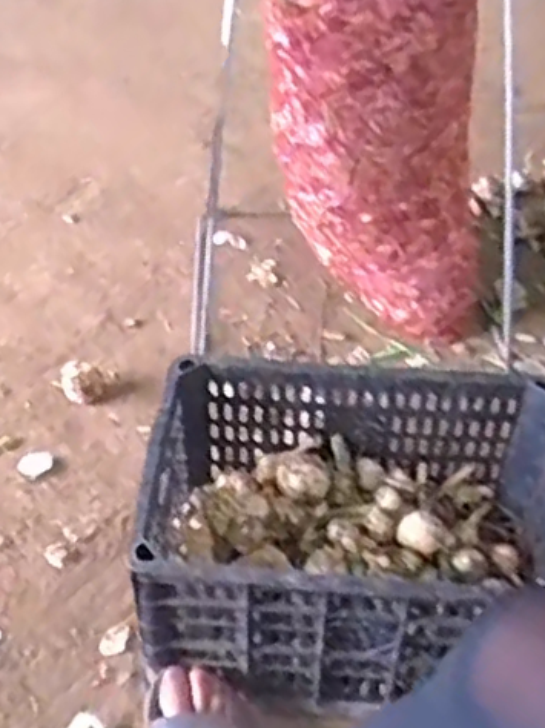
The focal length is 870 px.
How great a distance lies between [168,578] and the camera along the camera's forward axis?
0.80 m

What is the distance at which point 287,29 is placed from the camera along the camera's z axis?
108.0cm

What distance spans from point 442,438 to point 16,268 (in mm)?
836

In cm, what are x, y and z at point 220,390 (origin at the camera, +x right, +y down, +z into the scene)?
(-6.1, 3.1, 102.9)

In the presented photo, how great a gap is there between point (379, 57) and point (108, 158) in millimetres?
997

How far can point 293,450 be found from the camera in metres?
1.07

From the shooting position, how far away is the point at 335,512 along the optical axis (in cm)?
102.0

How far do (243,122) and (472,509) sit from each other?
38.97 inches

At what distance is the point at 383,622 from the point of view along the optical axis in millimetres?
841

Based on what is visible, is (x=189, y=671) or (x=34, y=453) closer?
(x=189, y=671)

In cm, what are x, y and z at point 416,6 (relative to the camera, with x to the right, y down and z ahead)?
(17.7, -43.8, 105.2)

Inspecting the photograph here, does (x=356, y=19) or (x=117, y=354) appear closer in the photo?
(x=356, y=19)

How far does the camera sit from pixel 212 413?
1046 mm

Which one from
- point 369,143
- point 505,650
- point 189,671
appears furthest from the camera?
point 369,143

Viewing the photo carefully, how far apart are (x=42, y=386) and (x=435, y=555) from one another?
62.7 cm

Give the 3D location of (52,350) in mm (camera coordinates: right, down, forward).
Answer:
(-343, -20, 1358)

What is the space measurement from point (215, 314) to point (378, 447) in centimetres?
45.3

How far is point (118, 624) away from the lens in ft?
3.26

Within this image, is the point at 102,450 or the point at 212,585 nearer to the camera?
the point at 212,585

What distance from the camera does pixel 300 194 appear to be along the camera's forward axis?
1.28 m

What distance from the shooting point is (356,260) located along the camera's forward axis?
1317 mm

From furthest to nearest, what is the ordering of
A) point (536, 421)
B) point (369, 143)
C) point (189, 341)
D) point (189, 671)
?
point (189, 341) → point (369, 143) → point (536, 421) → point (189, 671)

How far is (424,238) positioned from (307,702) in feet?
2.20
